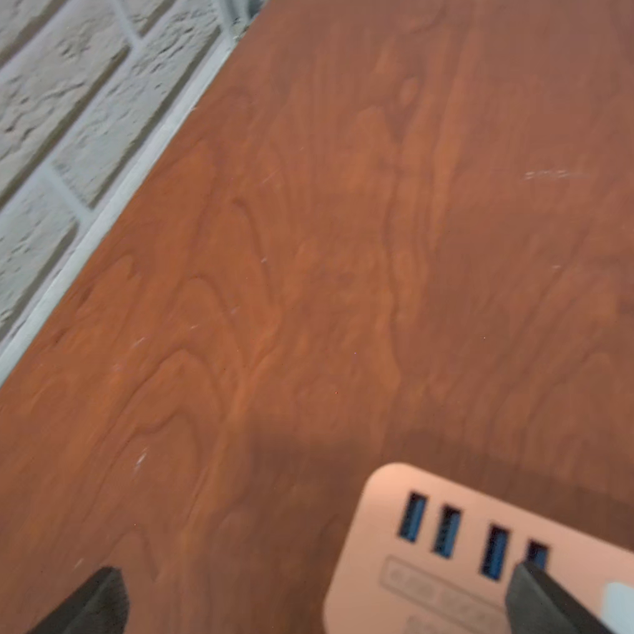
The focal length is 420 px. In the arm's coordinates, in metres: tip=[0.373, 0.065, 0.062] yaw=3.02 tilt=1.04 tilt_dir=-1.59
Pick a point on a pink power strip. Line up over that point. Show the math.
Pink power strip: at (443, 601)
Where the gripper would land: (336, 583)
Gap right in the image ≈ 0.028 m
Gap up in the image ≈ -0.005 m
Image right, in the arm's axes = (cos(yaw), sin(yaw)) = (cos(3.02), sin(3.02)) = (-0.993, 0.121)
Image up, in the arm's axes = (-sin(yaw), cos(yaw)) = (-0.121, -0.993)
Move = gap right × image right + gap up × image up = 0.028 × (-0.993, 0.121) + (-0.005) × (-0.121, -0.993) = (-0.027, 0.008) m
Goal = tip + move = (0.373, 0.065) + (-0.027, 0.008) = (0.346, 0.073) m
Distance to move = √((-0.027)² + 0.008²) = 0.028 m
Lined up before the move (within 0.02 m)? 0.028 ≥ 0.02, so no
